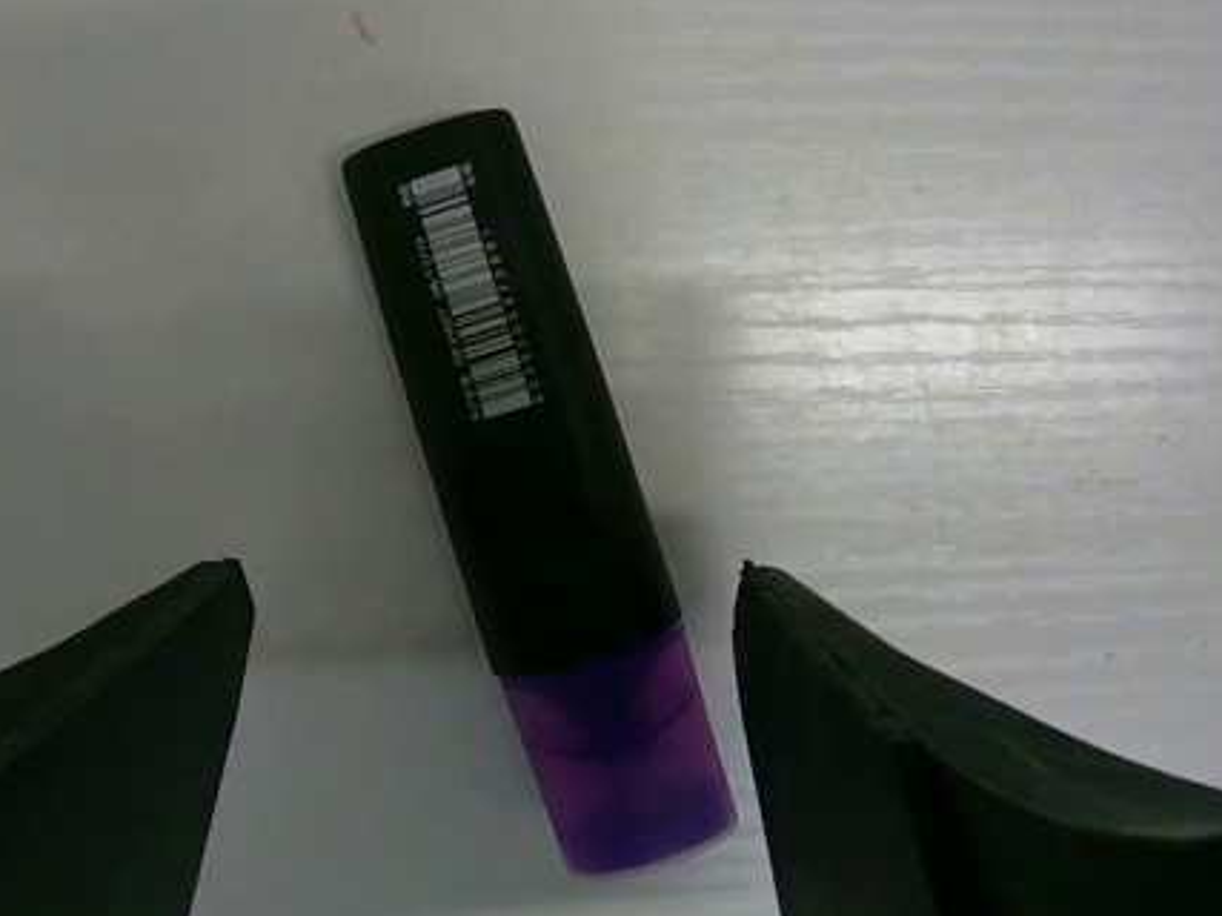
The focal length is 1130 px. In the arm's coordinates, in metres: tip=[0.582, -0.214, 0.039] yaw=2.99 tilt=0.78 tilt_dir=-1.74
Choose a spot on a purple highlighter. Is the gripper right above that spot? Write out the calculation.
Purple highlighter: pixel (536, 490)
Where the gripper would land: (481, 586)
Error right in the image ~ 0.007 m
Error up in the image ~ 0.013 m
Image right, in the arm's axes = (cos(yaw), sin(yaw)) = (cos(2.99), sin(2.99)) = (-0.989, 0.151)
Image up, in the arm's axes = (-sin(yaw), cos(yaw)) = (-0.151, -0.989)
Move = error right * image right + error up * image up = 0.007 * (-0.989, 0.151) + 0.013 * (-0.151, -0.989) = (-0.009, -0.012) m
Target = tip + move = (0.582, -0.214) + (-0.009, -0.012) = (0.573, -0.226) m
Length of the move = sqrt((-0.009)**2 + (-0.012)**2) = 0.015 m
Lined up (within 0.02 m)? 0.015 < 0.02, so yes
